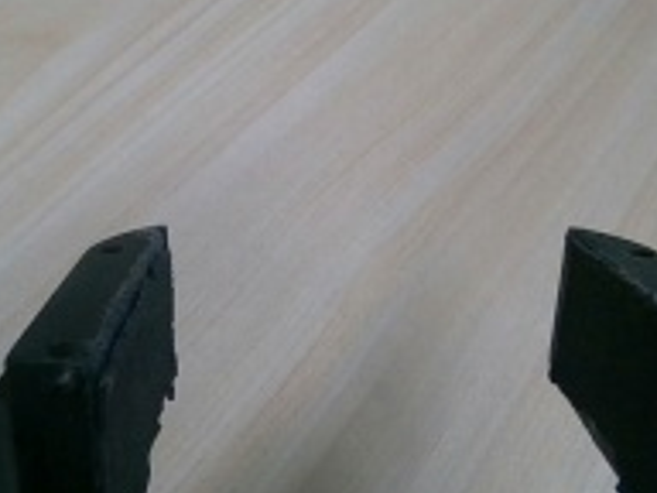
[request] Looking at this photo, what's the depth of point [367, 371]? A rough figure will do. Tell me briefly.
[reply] Looks like 150mm.
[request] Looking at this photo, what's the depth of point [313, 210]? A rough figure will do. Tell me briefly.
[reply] Looks like 168mm.
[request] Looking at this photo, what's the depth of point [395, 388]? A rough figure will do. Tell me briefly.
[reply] Looks like 149mm.
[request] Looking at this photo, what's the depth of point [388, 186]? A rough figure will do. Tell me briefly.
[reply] Looks like 175mm.
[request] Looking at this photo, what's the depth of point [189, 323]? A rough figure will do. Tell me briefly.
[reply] Looks like 148mm.
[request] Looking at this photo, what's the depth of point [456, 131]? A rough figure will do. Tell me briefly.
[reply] Looks like 188mm.
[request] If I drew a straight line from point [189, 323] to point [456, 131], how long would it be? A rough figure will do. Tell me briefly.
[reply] About 85mm, straight-line.
